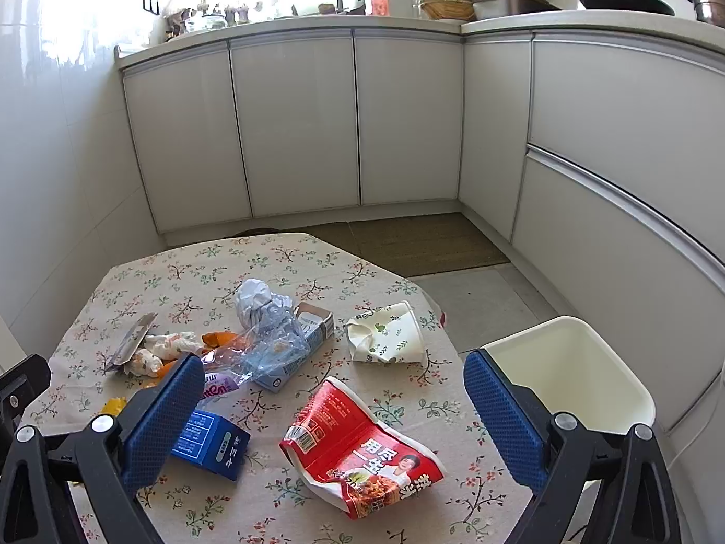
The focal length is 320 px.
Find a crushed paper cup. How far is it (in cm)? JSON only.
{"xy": [382, 334], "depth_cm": 37.0}
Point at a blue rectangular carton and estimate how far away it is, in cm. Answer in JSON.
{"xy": [211, 442], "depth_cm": 24.5}
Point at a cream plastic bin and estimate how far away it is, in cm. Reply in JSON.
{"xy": [574, 371], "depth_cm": 37.8}
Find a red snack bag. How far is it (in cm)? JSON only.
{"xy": [362, 465], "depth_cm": 23.1}
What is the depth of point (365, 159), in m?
1.096
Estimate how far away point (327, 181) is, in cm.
112.3
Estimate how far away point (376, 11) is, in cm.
122.9
